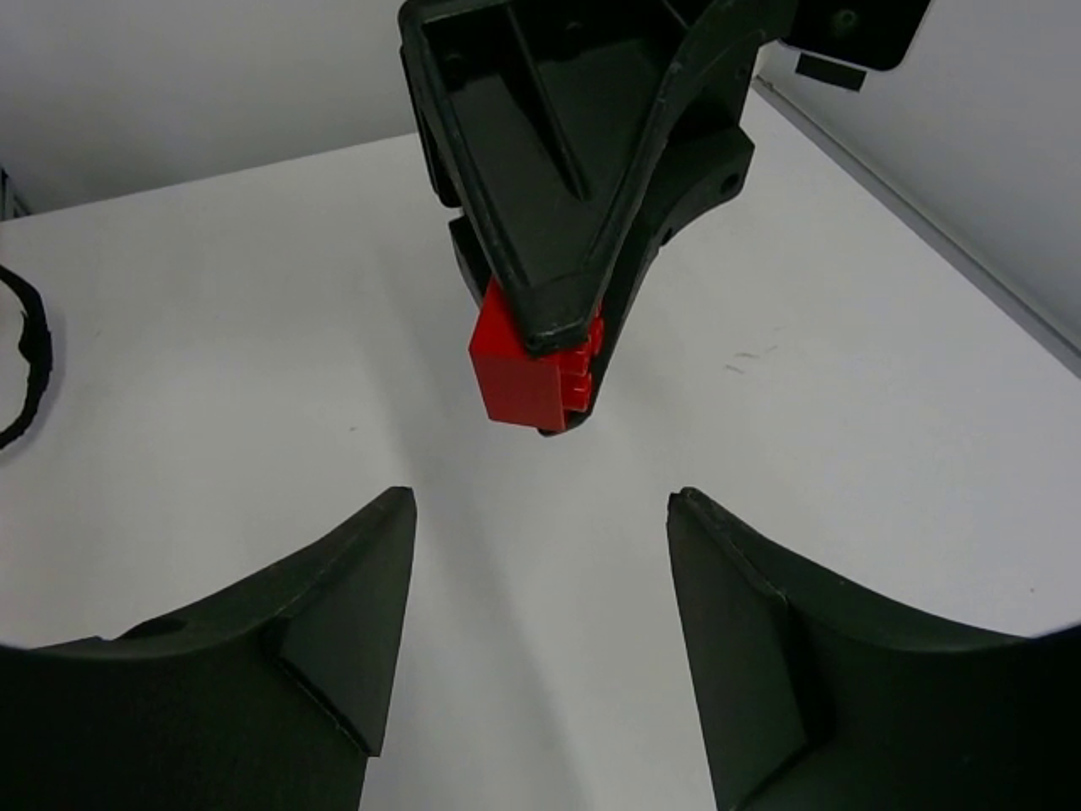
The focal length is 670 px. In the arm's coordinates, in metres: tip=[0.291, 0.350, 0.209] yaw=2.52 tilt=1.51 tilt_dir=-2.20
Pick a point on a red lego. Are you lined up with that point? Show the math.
Red lego: pixel (527, 389)
Spot straight below the gripper: (528, 734)
Gap right in the image ~ -0.003 m
Gap up in the image ~ 0.019 m
Image right, in the arm's axes = (cos(yaw), sin(yaw)) = (cos(2.52), sin(2.52)) = (-0.813, 0.582)
Image up, in the arm's axes = (-sin(yaw), cos(yaw)) = (-0.582, -0.813)
Move = gap right * image right + gap up * image up = -0.003 * (-0.813, 0.582) + 0.019 * (-0.582, -0.813) = (-0.009, -0.017) m
New position = tip + move = (0.291, 0.350) + (-0.009, -0.017) = (0.282, 0.333) m
Distance to move = sqrt((-0.009)**2 + (-0.017)**2) = 0.019 m
Lined up (within 0.02 m)? 0.019 < 0.02, so yes
